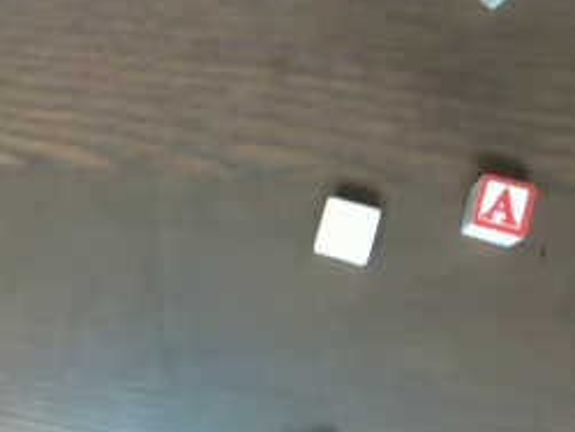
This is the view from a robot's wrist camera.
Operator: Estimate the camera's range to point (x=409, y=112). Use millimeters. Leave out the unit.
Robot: 462
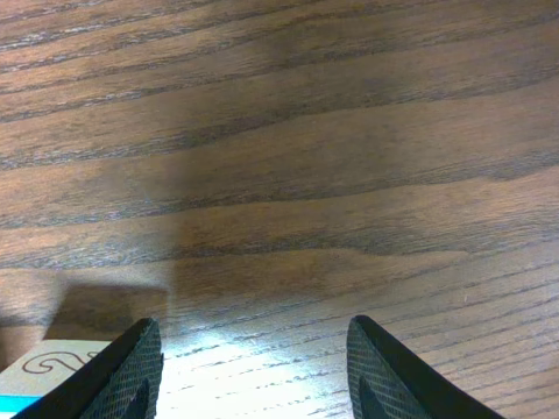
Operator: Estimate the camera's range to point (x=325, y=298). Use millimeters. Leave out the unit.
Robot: 116
